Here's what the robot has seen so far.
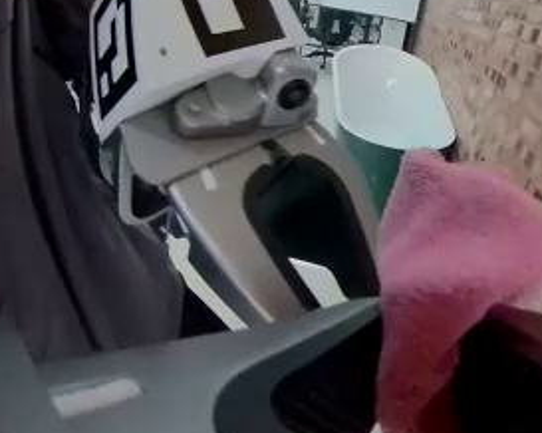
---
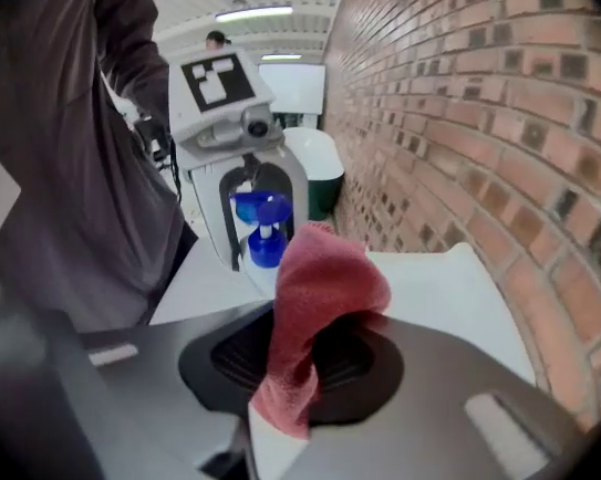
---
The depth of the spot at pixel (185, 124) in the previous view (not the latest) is 125 millimeters.
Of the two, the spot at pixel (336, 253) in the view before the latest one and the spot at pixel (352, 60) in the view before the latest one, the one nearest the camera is the spot at pixel (336, 253) in the view before the latest one.
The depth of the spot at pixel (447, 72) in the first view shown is 1323 millimeters.
